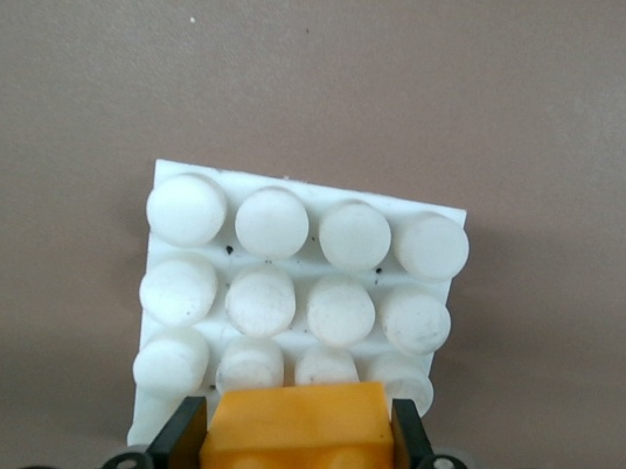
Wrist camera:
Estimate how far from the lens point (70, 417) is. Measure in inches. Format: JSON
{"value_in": 8.0}
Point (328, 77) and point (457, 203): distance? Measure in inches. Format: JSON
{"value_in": 3.0}
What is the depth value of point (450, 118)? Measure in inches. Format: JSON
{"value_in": 7.3}
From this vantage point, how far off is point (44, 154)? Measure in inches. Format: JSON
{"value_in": 7.1}
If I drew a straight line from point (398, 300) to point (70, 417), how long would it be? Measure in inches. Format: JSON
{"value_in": 6.1}
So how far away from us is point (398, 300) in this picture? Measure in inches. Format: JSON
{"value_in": 7.0}
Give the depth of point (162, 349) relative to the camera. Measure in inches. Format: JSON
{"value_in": 6.9}
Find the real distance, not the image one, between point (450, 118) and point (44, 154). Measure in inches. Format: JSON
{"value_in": 6.4}
